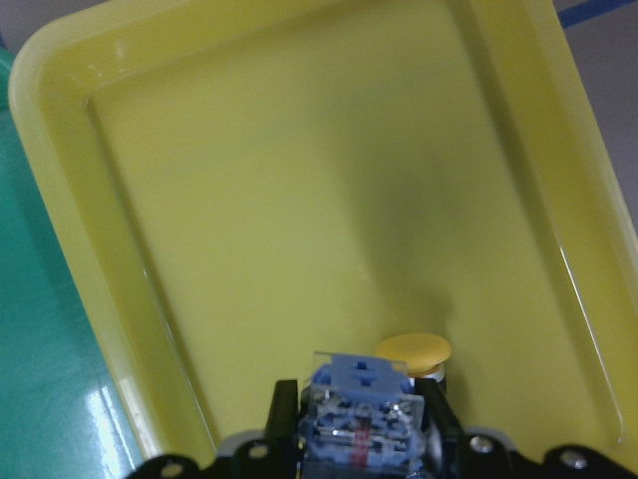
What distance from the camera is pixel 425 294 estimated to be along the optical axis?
254 millimetres

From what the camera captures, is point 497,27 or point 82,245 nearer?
point 82,245

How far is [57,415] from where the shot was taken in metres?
0.246

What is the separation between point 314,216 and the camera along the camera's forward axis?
251 millimetres

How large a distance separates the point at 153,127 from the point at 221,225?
2.50 inches

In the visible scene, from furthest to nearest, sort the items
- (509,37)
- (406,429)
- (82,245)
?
1. (509,37)
2. (82,245)
3. (406,429)

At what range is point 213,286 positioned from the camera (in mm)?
249

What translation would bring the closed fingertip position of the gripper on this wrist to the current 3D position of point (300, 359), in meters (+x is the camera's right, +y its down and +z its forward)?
(-0.023, 0.007, 0.091)

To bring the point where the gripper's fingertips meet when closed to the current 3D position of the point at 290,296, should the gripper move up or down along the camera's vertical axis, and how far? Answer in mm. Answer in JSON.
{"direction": "up", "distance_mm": 27}

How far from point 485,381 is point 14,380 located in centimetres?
25.4

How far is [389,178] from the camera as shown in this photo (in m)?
0.253

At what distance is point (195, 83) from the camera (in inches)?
9.76

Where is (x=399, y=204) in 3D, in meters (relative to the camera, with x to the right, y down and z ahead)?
(0.043, -0.019, 0.253)

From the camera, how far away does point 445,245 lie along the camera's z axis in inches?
10.02

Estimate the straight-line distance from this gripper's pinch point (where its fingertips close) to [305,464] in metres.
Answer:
0.038

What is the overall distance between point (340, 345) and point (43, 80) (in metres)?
0.196

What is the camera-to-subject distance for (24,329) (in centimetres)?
24.5

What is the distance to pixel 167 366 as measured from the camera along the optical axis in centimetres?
23.7

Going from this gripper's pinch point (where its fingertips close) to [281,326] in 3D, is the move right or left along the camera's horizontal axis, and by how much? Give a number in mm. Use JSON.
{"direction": "left", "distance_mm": 33}

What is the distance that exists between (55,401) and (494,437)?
230mm

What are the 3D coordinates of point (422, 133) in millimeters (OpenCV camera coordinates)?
(55, -58, 254)

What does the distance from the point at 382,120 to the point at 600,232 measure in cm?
12.5

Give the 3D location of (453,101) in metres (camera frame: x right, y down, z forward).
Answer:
(0.072, -0.076, 0.254)

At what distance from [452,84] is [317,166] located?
87mm

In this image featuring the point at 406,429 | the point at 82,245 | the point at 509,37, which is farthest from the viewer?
the point at 509,37

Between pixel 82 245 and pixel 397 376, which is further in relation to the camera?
pixel 82 245

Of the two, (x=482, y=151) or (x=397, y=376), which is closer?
(x=397, y=376)
